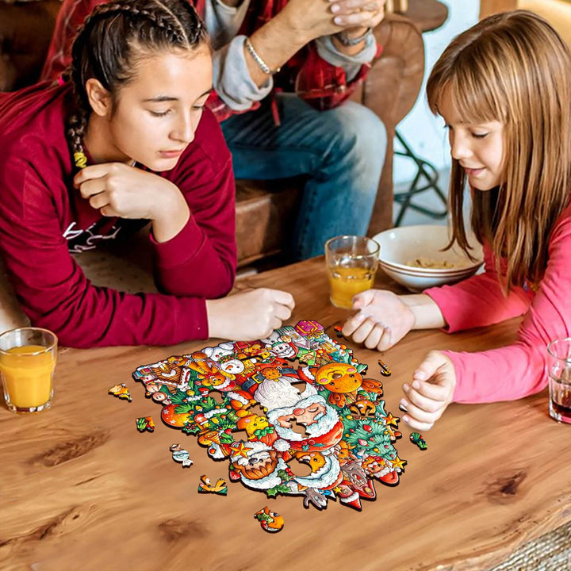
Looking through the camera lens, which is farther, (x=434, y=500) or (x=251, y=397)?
(x=251, y=397)

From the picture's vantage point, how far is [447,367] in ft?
4.07

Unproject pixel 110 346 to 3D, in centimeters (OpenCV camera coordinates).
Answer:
(-29, 10, 143)

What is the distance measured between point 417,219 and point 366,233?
0.78m

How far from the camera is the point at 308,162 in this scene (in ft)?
7.20

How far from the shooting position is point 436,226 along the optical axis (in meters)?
1.79

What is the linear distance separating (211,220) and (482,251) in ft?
1.73

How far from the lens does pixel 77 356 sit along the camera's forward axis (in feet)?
4.59

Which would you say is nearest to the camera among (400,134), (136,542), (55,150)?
(136,542)

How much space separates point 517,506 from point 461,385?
221mm

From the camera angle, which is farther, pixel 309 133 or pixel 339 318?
pixel 309 133

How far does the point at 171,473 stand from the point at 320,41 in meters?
1.23

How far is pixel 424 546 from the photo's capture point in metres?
1.00

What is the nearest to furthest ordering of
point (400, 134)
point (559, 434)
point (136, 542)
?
point (136, 542) → point (559, 434) → point (400, 134)

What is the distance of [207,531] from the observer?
1020 millimetres

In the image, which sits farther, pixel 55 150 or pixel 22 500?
pixel 55 150

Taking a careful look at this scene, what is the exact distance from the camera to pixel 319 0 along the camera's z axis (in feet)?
5.66

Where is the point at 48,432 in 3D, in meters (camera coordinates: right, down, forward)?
(-0.33, 0.21, 1.21)

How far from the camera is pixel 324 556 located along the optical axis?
3.22ft

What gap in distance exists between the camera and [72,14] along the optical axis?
6.02 ft

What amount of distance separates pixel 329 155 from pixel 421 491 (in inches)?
48.9

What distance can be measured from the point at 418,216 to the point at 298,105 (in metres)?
1.10

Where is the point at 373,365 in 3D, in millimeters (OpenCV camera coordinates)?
(139, 127, 1371)
